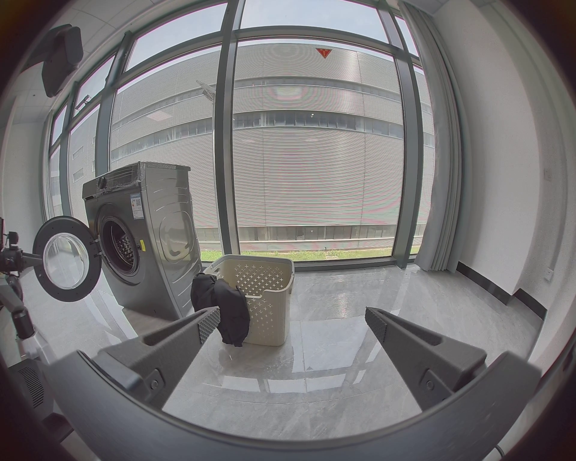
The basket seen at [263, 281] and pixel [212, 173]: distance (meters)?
around 0.861 m
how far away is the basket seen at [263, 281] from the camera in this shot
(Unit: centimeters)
around 78.4 cm
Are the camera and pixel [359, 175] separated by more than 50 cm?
yes
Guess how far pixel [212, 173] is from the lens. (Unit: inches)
around 41.6 in
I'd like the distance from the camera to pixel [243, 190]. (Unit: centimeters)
around 112.1 cm
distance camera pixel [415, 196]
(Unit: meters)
around 1.017 m
